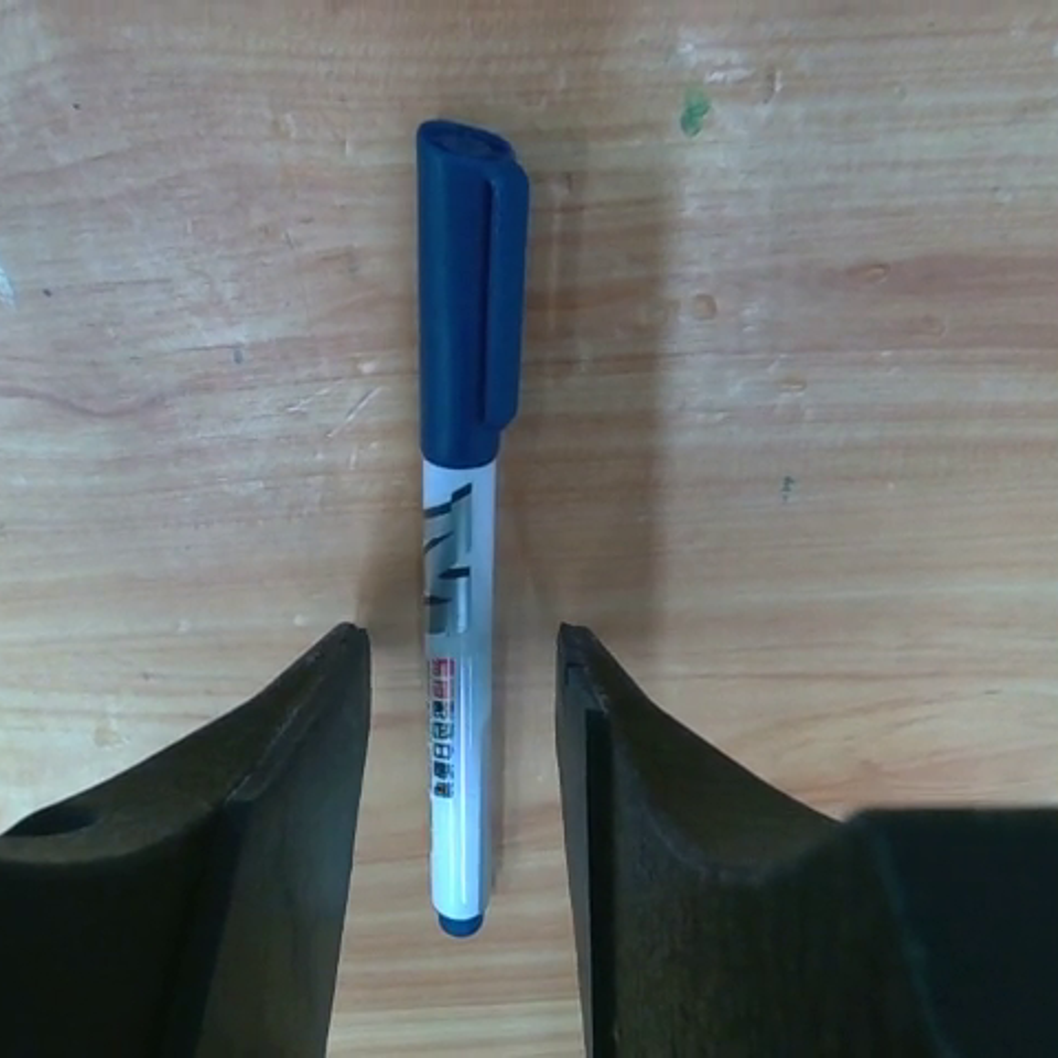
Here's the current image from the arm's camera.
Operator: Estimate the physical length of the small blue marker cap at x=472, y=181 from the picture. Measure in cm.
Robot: 4.2 cm.
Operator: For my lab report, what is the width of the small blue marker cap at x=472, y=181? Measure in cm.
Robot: 1.3 cm.
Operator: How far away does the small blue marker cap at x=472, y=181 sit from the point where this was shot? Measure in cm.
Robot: 10.9 cm.
